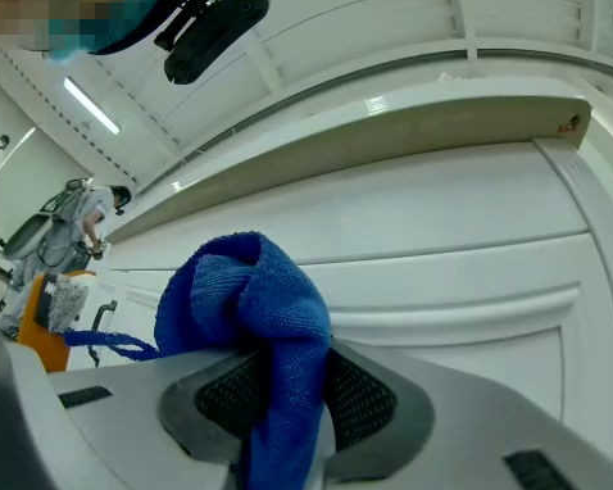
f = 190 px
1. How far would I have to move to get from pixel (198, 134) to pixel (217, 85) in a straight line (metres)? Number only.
0.865
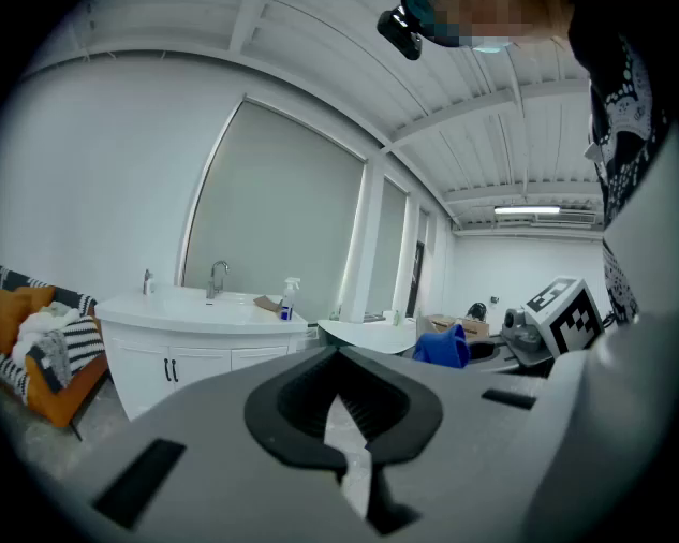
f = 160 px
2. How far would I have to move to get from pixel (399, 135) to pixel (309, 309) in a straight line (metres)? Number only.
2.372
